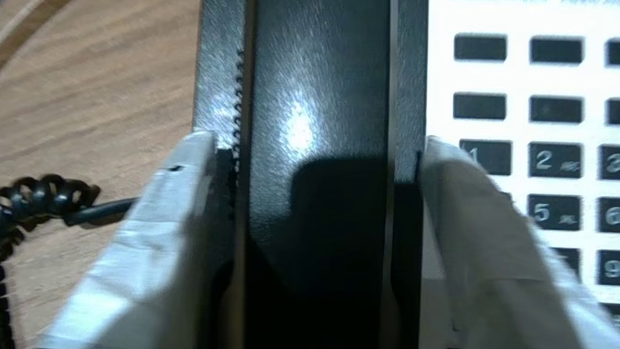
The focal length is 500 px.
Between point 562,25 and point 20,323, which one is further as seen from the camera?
point 20,323

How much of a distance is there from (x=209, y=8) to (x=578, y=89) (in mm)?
108

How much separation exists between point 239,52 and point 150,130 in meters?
0.07

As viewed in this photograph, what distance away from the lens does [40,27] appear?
0.633 feet

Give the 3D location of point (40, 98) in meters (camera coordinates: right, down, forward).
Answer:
(-0.108, -0.030, 0.188)

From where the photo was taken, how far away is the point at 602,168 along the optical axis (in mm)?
143

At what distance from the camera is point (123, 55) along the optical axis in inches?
7.56

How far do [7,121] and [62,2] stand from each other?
53mm

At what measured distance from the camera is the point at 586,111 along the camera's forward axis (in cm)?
14.3

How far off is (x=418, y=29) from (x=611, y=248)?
8.1 centimetres

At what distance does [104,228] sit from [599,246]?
162mm

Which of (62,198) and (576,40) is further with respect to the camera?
(62,198)

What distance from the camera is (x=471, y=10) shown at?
143 mm

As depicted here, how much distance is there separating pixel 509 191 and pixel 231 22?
9.2cm

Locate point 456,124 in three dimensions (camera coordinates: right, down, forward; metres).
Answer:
(0.041, -0.014, 0.142)

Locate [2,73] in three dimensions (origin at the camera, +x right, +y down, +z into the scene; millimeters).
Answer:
(-124, -41, 189)

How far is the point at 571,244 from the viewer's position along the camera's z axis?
0.465 ft

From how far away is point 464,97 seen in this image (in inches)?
5.57

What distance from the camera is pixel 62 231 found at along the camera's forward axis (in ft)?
0.58

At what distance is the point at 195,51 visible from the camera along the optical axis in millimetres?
194

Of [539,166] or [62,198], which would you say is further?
[62,198]
